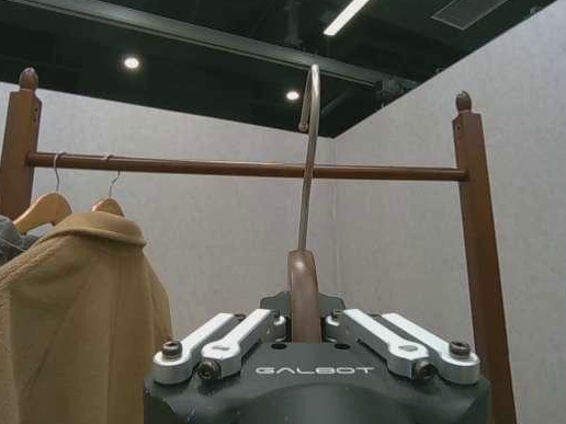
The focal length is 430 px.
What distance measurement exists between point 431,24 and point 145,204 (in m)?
3.42

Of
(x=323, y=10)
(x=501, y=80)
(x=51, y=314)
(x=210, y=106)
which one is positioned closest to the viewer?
(x=51, y=314)

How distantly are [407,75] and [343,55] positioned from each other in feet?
2.90

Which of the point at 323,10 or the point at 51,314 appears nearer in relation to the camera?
the point at 51,314

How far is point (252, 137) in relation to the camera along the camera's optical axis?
8.288 feet

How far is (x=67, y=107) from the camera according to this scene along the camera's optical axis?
2.10m

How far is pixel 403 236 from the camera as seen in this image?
2.03 m

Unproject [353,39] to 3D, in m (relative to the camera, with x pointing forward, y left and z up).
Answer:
(4.757, -0.788, 1.923)

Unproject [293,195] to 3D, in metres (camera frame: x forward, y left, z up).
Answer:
(2.520, -0.060, 0.097)

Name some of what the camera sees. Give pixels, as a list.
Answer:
- horizontal bar (252, 170)
- metal hook (308, 150)
- hanger (305, 289)

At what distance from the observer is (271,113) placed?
6.04 metres

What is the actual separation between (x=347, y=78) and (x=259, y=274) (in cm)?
291.3

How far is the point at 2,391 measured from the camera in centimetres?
39.2

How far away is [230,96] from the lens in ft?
19.44

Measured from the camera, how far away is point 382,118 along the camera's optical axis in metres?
2.25

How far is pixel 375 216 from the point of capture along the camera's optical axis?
7.379ft

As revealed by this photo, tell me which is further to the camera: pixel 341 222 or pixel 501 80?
pixel 341 222

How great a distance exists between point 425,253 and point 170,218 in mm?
1271
